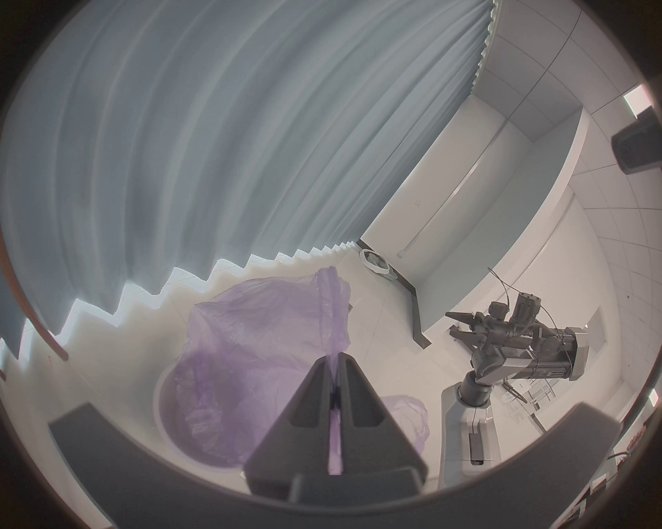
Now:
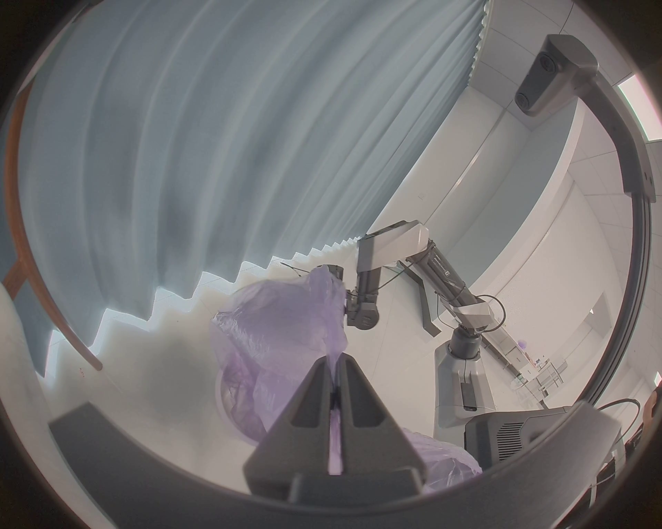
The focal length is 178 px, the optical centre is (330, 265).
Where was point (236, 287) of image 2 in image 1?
[210, 285]
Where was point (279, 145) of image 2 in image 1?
[253, 134]
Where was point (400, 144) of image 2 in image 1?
[397, 146]
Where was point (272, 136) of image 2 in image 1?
[247, 124]
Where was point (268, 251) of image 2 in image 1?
[246, 249]
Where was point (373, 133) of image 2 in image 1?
[366, 131]
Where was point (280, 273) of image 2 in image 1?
[263, 273]
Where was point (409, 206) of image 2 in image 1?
[405, 212]
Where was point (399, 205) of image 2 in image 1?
[395, 211]
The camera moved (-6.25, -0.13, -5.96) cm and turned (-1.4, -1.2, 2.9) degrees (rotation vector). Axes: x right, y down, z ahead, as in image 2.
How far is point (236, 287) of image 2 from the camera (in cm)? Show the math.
Match in image 1: (210, 285)
Lens distortion: too large to triangulate
Estimated depth ~ 71.6 cm
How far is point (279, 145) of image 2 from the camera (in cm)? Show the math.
Match in image 1: (253, 134)
Lens distortion: too large to triangulate
Estimated depth ~ 42.7 cm
